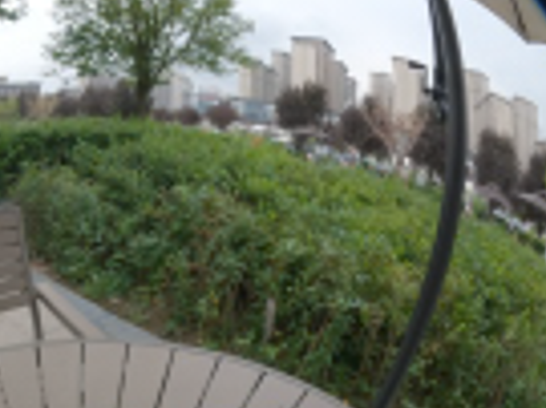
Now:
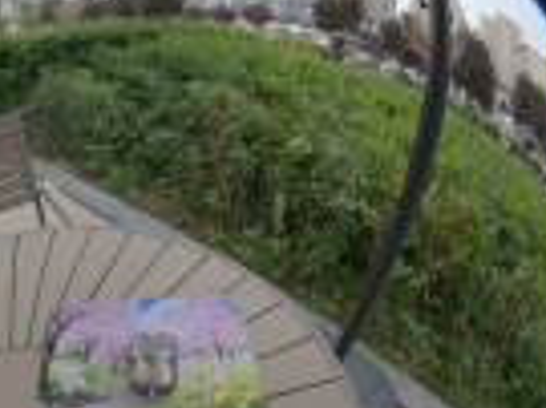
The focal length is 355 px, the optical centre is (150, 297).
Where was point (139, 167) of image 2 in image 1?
[121, 274]
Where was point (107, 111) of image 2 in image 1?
[90, 212]
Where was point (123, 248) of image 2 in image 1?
[171, 366]
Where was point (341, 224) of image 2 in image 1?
[337, 324]
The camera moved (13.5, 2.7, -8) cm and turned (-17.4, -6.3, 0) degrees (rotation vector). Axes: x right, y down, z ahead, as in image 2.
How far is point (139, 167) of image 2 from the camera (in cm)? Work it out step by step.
Same point in image 1: (121, 274)
Lens distortion: too large to triangulate
Depth by eye ≈ 227.5 cm
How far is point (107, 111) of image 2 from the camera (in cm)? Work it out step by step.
Same point in image 1: (90, 212)
Lens distortion: too large to triangulate
Depth by eye ≈ 220.3 cm
